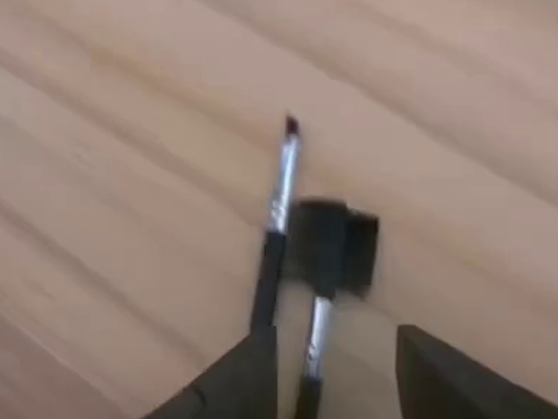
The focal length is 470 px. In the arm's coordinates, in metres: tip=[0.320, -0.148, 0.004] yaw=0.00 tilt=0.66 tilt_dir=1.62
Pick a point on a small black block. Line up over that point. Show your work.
Small black block: pixel (334, 239)
Going straight down, the gripper lands at: (336, 354)
Error right in the image ≈ 0.000 m
Error up in the image ≈ 0.031 m
Image right, in the arm's axes = (cos(yaw), sin(yaw)) = (cos(0.00), sin(0.00)) = (1.000, 0.000)
Image up, in the arm's axes = (-sin(yaw), cos(yaw)) = (0.000, 1.000)
Move = error right × image right + error up × image up = 0.000 × (1.000, 0.000) + 0.031 × (0.000, 1.000) = (0.000, 0.031) m
New position = tip + move = (0.320, -0.148) + (0.000, 0.031) = (0.320, -0.117) m
Distance to move = √(0.000² + 0.031²) = 0.031 m
Lined up before moving (within 0.02 m)? 0.031 ≥ 0.02, so no
